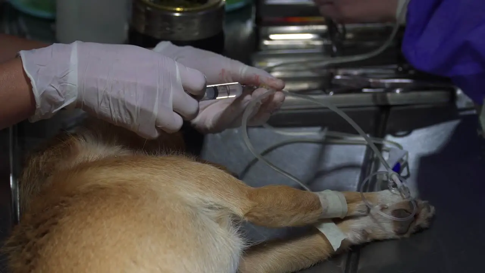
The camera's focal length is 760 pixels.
The white bandage tape at x=332, y=204 — how wide is it in reality?
about 3.0 centimetres
What's the distance to the white bandage tape at x=332, y=204 from the camera position?
about 76.5 centimetres
Compute the depth of the white latex glove at x=114, y=85 in camera coordinates.
about 72.2 centimetres
